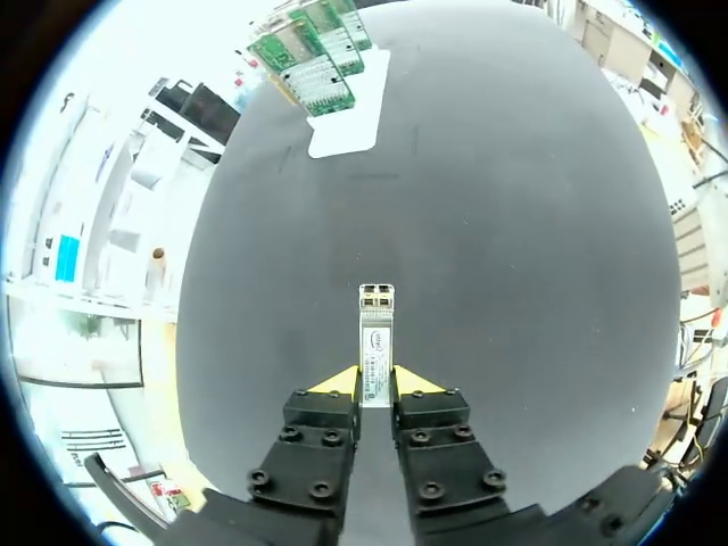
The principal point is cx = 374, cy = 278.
Q1. Roughly where is the slim silver metal optical module relative to the camera, in centimetres? Use x right, y down, z forward for the axes and give x, y, z.
A1. [0.0, 0.8, 10.8]

